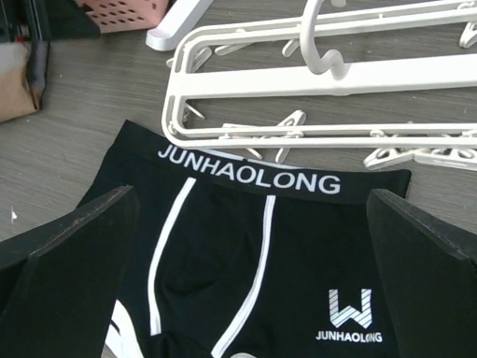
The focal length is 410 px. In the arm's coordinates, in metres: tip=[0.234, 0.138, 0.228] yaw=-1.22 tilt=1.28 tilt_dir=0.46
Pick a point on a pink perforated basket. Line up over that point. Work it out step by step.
Pink perforated basket: pixel (129, 3)
Going straight down, the gripper lands at: (343, 259)
Offset right in the picture ≈ -0.191 m
Offset up in the picture ≈ 0.263 m
Picture right, in the arm's axes = (cos(yaw), sin(yaw)) = (cos(-1.22), sin(-1.22)) = (0.344, -0.939)
Picture up, in the arm's axes = (-sin(yaw), cos(yaw)) = (0.939, 0.344)
Move = offset right · picture right + offset up · picture up = -0.191 · (0.344, -0.939) + 0.263 · (0.939, 0.344) = (0.181, 0.270) m
New position = tip + move = (0.234, 0.138) + (0.181, 0.270) = (0.415, 0.408) m
Length of the move = √(0.181² + 0.270²) = 0.325 m
Lined up already (within 0.02 m)? 0.325 ≥ 0.02, so no
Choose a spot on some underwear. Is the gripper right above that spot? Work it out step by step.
Underwear: pixel (252, 290)
Going straight down, the gripper lands at: (343, 259)
Offset right in the picture ≈ -0.079 m
Offset up in the picture ≈ -0.022 m
Picture right, in the arm's axes = (cos(yaw), sin(yaw)) = (cos(-1.22), sin(-1.22)) = (0.344, -0.939)
Picture up, in the arm's axes = (-sin(yaw), cos(yaw)) = (0.939, 0.344)
Move = offset right · picture right + offset up · picture up = -0.079 · (0.344, -0.939) + (-0.022) · (0.939, 0.344) = (-0.048, 0.067) m
New position = tip + move = (0.234, 0.138) + (-0.048, 0.067) = (0.186, 0.205) m
Length of the move = √((-0.048)² + 0.067²) = 0.082 m
Lined up (within 0.02 m)? 0.082 ≥ 0.02, so no
